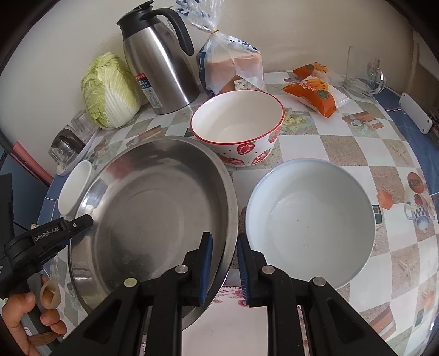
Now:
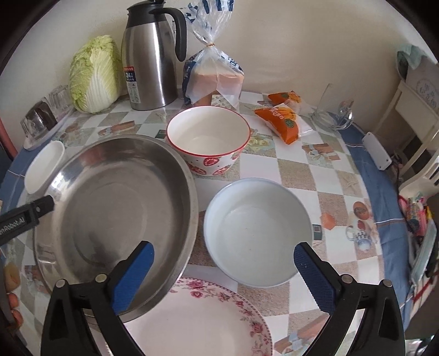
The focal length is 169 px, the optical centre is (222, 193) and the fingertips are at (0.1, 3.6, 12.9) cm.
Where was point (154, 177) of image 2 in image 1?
[186, 177]
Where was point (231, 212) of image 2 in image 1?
[279, 203]
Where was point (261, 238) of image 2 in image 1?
[316, 229]
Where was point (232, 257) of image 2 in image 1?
[285, 257]
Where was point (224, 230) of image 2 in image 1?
[272, 227]
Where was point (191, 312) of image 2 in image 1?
[239, 322]
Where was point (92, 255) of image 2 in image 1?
[129, 268]
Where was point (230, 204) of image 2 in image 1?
[275, 194]
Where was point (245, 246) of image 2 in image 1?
[299, 241]
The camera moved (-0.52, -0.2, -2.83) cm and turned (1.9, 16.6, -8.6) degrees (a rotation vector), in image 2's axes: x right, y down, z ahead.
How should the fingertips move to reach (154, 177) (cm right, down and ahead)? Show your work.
In image 1: (186, 177)
Lens distortion: too large to triangulate
Depth by eye ≈ 20.0 cm
Right of the camera ≈ -8.6 cm
Down from the camera ≈ -2.0 cm
Offset = (right, down, depth) - fingertips = (-8.6, -2.0, 20.0) - (0.1, 3.6, 12.9) = (-8.7, -5.6, 7.1) cm
Is that point where the fingertips would close? no
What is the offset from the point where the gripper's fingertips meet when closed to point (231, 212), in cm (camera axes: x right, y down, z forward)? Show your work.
In image 1: (279, 203)
Lens distortion: small
Without the rotation = (279, 203) rotated by (-1.9, -16.6, 8.6) degrees = (226, 212)
Disparity in x = 226 - 231 = -5 px, too small to triangulate
Depth by eye ≈ 18.8 cm
Right of the camera = (x - centre x) * depth / focal length = (231 - 222) * 18.8 / 169 = 1.0 cm
Down from the camera = (y - centre y) * depth / focal length = (212 - 193) * 18.8 / 169 = 2.1 cm
Offset = (right, down, depth) - fingertips = (1.0, 2.1, 18.8) - (0.1, 3.6, 12.9) = (0.9, -1.5, 5.9) cm
Is that point where the fingertips would close? no
